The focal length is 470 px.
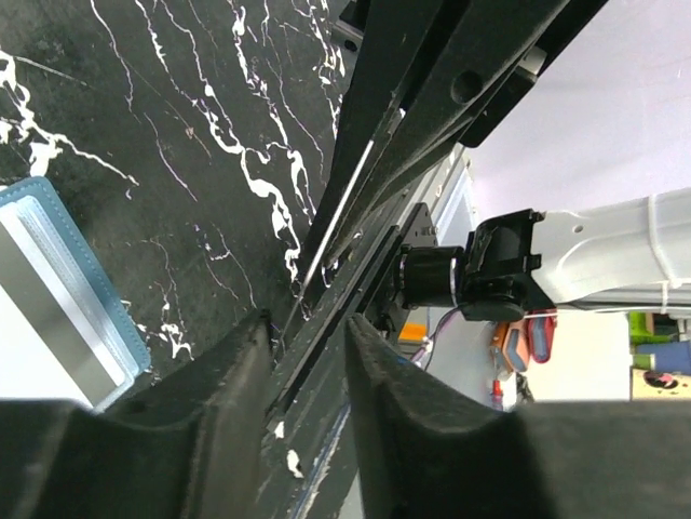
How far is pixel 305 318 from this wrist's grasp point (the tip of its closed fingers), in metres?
0.21

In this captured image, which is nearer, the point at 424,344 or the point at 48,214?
the point at 48,214

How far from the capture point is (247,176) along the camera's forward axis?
302mm

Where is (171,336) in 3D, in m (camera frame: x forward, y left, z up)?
(0.246, 0.095, -0.042)

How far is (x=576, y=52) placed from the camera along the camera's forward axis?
561 mm

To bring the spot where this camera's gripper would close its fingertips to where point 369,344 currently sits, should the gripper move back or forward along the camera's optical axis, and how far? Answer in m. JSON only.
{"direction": "back", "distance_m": 0.039}

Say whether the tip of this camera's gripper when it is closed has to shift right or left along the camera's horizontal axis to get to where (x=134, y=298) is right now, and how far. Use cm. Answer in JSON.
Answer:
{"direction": "left", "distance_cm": 9.3}

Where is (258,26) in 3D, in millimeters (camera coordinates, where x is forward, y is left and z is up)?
(315, 60, 159)

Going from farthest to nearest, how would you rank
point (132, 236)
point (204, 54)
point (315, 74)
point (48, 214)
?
1. point (315, 74)
2. point (204, 54)
3. point (132, 236)
4. point (48, 214)

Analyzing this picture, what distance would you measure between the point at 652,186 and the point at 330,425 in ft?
1.74

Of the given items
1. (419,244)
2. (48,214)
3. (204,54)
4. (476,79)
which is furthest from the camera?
(419,244)

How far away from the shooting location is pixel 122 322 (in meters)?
0.21

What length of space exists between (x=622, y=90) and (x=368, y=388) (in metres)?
0.62

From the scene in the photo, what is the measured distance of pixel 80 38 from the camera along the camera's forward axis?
0.21 meters

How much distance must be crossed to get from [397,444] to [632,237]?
355 mm

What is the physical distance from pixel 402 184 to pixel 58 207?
0.15m

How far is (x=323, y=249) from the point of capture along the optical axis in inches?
6.89

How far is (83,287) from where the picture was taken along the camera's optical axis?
193 millimetres

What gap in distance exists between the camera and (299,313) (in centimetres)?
34.7

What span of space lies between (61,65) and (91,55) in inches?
0.67

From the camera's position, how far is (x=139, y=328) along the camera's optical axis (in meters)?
0.23

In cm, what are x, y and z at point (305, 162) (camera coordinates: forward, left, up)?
(35.9, 3.2, 7.4)

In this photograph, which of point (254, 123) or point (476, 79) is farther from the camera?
point (254, 123)

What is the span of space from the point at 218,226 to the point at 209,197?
0.71 inches

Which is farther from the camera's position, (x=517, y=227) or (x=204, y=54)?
(x=517, y=227)

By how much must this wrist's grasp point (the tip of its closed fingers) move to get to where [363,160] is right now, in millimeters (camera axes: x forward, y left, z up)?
(8, -19, 52)

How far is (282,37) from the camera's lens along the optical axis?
0.34 m
